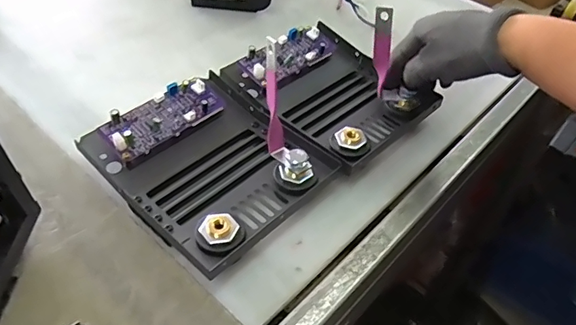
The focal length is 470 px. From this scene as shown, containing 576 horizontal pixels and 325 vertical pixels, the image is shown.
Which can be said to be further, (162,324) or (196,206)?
(196,206)

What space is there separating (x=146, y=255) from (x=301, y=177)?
5.54 inches

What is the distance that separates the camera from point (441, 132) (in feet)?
1.649

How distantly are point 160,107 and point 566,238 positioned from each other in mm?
881

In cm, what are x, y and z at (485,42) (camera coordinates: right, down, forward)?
(15.3, -9.3, 36.8)

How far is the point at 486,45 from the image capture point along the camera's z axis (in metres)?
0.369

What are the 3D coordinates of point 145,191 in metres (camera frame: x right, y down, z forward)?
(-0.121, 0.025, 0.403)

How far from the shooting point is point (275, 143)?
0.413 meters

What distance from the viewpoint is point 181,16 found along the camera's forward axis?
0.636 m

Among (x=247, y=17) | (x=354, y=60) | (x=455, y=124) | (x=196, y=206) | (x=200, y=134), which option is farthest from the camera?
(x=247, y=17)

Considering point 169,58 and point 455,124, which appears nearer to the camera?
point 455,124

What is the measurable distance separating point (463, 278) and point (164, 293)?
0.988m

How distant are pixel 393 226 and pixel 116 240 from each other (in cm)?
22.8

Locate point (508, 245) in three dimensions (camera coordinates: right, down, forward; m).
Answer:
(0.479, 0.179, 1.030)

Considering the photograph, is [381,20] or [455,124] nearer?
[381,20]

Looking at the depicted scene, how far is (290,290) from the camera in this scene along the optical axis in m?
0.363

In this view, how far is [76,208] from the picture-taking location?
40.1cm

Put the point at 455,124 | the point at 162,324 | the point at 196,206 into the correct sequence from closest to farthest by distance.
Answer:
the point at 162,324, the point at 196,206, the point at 455,124

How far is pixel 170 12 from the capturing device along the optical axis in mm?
642

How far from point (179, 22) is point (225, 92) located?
0.639 feet

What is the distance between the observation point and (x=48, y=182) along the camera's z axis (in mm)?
420

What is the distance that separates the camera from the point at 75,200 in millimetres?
408

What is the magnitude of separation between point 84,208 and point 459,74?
0.338m
